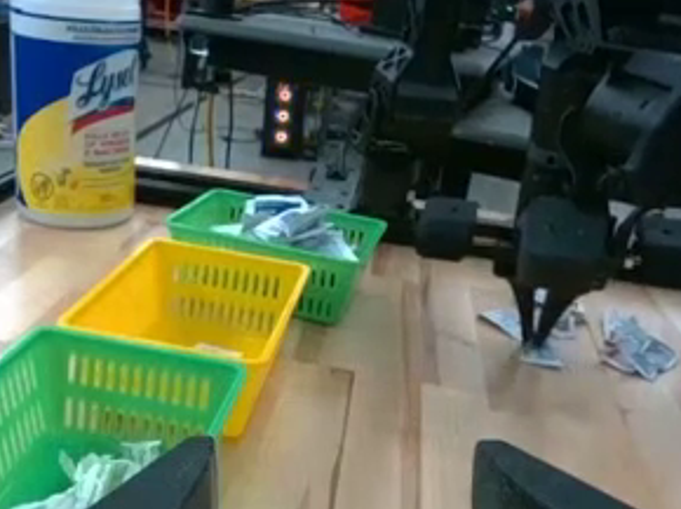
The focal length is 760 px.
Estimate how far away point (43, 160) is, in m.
0.702
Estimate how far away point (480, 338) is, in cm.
59.9
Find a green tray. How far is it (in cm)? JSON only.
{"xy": [214, 209], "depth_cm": 69.3}
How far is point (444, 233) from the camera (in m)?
0.746
